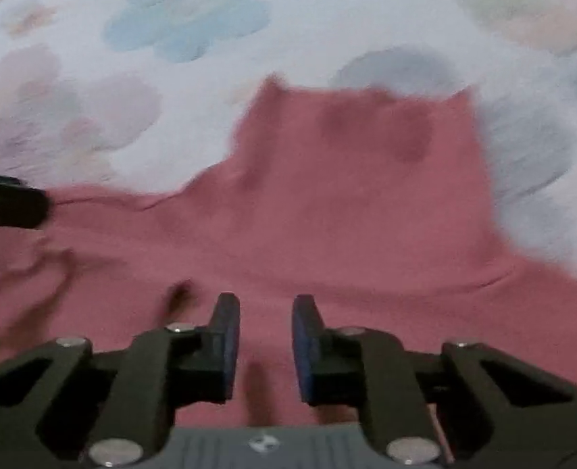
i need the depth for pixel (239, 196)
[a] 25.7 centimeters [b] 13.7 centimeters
[a] 25.7 centimeters
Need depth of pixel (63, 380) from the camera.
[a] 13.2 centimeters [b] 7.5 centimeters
[b] 7.5 centimeters
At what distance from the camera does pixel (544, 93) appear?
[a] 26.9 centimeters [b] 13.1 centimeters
[a] 26.9 centimeters
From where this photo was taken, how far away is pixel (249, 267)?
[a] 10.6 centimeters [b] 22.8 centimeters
[b] 22.8 centimeters
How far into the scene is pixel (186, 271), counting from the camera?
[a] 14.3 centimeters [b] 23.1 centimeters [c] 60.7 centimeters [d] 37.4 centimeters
[b] 23.1 centimeters
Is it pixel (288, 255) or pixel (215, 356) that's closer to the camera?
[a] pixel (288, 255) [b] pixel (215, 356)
[b] pixel (215, 356)
